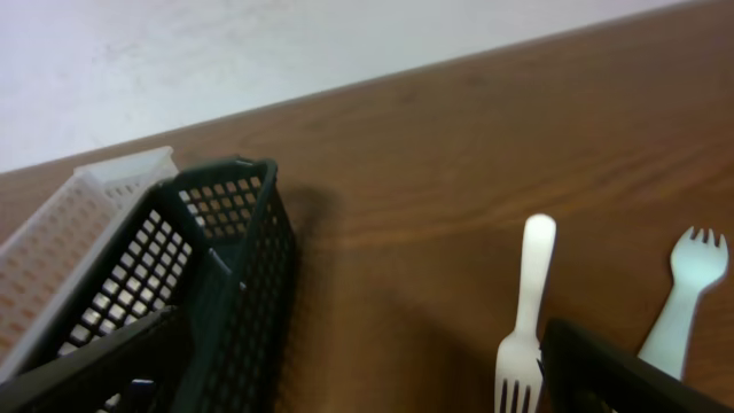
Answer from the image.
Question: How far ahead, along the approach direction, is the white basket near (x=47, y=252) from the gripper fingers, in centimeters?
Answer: 21.7 centimeters

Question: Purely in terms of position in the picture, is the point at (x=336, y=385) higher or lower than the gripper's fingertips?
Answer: lower

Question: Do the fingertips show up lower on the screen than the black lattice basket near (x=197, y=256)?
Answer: yes

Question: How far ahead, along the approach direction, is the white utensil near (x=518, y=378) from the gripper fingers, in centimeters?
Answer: 8.5 centimeters

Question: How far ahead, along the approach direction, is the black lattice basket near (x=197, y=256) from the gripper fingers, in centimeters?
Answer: 23.6 centimeters

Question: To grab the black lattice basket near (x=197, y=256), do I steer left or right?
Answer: left

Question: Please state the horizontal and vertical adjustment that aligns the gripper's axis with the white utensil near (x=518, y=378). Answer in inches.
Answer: right: 3.6 inches, down: 4.4 inches

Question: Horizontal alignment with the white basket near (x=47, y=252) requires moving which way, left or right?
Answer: left

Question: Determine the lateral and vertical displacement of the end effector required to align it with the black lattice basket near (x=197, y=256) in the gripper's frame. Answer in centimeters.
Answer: left: 16.3 centimeters, down: 12.5 centimeters

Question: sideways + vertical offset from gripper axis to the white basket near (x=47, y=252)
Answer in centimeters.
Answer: left: 29.3 centimeters, down: 11.0 centimeters

